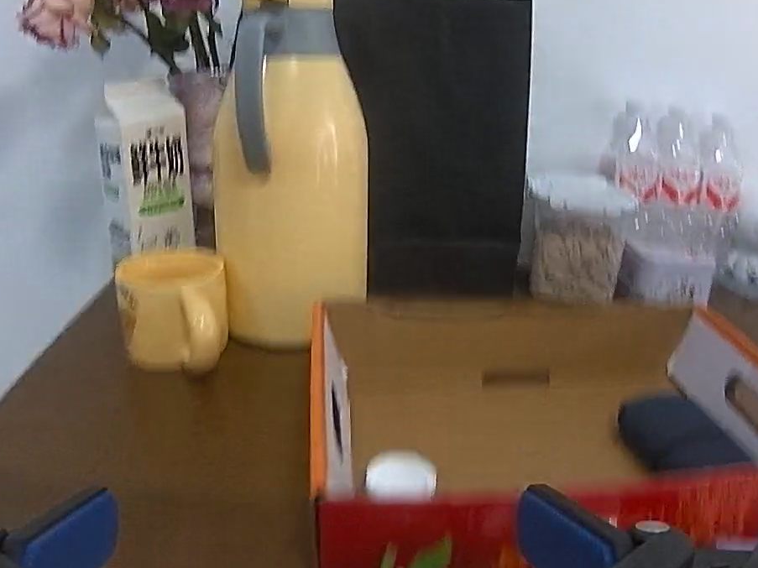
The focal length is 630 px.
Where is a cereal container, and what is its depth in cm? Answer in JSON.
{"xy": [578, 242], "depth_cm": 62.4}
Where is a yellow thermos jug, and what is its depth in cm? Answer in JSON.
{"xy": [290, 195], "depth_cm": 50.4}
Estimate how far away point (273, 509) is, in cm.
36.6
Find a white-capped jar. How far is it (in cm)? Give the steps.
Position in the image: (401, 474)
Edges: (364, 476), (436, 476)
Apparent size = 436 - 364 = 72 px
Physical size ≈ 4.4 cm
Depth = focal length · physical size / apparent size = 630 · 4.4 / 72 = 38.5 cm
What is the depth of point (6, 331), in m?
0.89
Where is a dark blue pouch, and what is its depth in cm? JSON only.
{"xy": [679, 431], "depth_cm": 37.6}
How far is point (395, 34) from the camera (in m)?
0.58
